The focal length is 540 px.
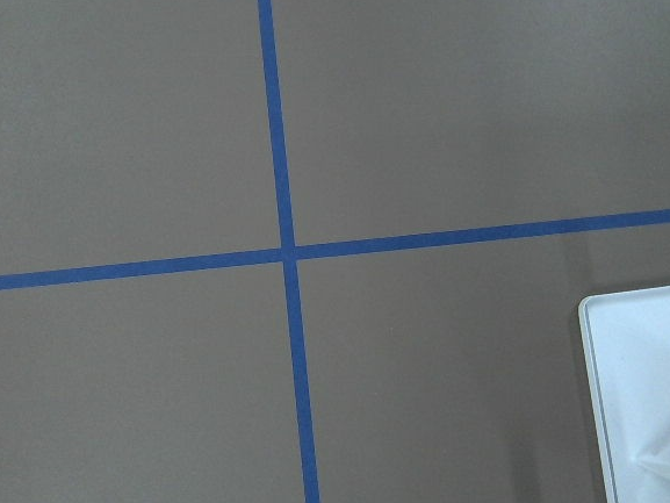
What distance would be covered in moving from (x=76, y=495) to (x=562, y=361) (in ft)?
1.175

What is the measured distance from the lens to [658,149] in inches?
16.05

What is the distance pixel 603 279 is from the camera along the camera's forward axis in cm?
39.9

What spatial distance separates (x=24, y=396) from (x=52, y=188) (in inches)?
5.92

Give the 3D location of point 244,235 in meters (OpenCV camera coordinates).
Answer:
(-0.066, -0.012, 0.395)

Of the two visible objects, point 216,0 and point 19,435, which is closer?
point 19,435

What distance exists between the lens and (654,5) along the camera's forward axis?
16.42 inches

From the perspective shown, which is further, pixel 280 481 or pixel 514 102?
pixel 514 102

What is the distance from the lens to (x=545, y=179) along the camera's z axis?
404 mm

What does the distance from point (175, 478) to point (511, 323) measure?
0.263m

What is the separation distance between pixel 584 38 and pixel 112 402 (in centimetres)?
44.3

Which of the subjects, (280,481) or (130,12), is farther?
(130,12)

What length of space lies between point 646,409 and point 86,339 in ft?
1.328

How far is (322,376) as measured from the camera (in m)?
0.388

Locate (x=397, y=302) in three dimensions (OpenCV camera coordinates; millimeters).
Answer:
(46, 37, 394)

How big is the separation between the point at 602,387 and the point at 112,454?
0.352 meters

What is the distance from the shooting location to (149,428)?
382 mm

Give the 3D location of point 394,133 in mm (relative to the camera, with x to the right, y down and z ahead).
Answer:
(44, -89, 404)

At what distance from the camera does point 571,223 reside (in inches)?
15.81

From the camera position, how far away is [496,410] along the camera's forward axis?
0.389 m

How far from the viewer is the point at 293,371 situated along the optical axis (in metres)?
0.388
